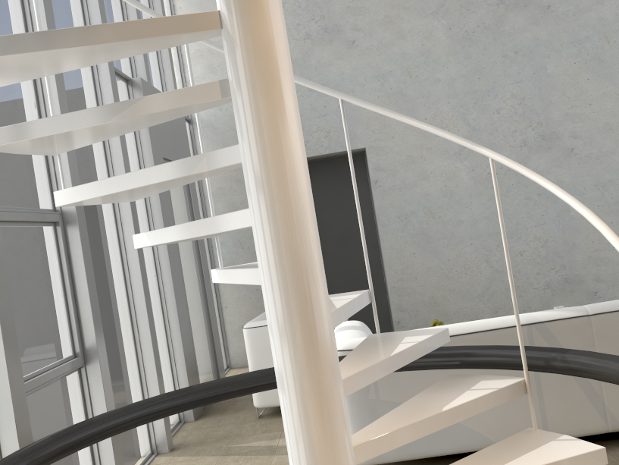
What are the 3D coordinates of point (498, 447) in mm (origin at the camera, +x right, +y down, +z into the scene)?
(700, 792, 2496)

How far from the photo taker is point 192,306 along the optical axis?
580 centimetres

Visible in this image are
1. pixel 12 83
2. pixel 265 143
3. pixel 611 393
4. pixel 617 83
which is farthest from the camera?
pixel 617 83

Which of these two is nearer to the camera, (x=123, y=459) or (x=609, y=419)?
(x=609, y=419)

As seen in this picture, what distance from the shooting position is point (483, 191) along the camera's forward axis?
7031mm

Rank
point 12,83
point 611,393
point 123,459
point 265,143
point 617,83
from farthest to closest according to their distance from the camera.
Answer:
1. point 617,83
2. point 123,459
3. point 611,393
4. point 12,83
5. point 265,143

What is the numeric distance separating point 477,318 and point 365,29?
128 inches

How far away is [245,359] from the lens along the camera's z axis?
23.6 ft

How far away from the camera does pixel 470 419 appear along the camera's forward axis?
11.0 ft

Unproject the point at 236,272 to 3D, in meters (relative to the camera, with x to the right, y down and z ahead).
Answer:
(-0.28, 0.15, 2.57)

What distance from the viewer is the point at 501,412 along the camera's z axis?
132 inches

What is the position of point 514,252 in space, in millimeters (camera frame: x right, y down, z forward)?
(2129, 205, 7017)

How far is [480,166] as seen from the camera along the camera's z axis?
7.03 m

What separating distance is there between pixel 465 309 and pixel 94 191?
530 cm

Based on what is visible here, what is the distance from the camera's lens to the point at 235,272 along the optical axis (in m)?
2.59

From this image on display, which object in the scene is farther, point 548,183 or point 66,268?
point 66,268

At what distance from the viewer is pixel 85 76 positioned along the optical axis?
4345 mm

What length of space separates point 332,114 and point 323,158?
22.2 inches

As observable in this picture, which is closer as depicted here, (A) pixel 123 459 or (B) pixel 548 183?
(B) pixel 548 183

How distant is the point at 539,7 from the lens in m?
6.99

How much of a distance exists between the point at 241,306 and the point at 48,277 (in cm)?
391

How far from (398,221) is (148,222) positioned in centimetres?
290

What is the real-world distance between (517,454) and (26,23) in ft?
10.4
